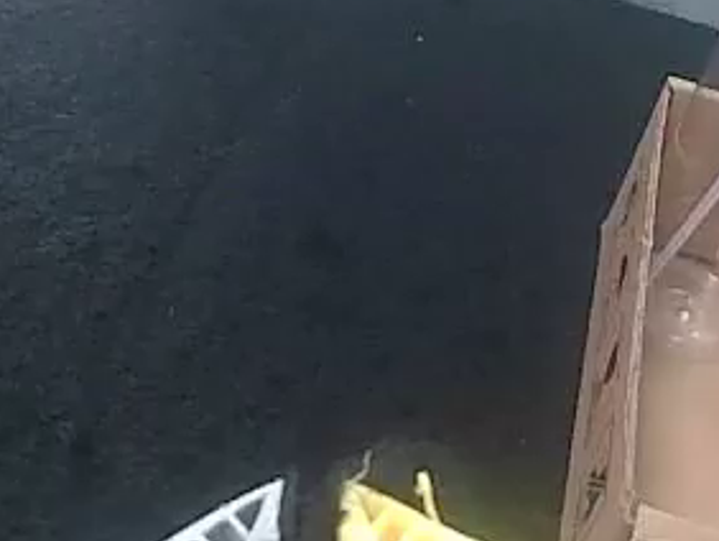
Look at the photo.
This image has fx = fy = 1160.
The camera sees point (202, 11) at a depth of 0.381 m.
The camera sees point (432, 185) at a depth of 0.342 m.
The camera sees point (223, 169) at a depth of 0.327 m.
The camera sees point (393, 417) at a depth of 0.275 m.
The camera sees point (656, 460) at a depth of 0.273 m.
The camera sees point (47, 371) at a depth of 0.267 m.
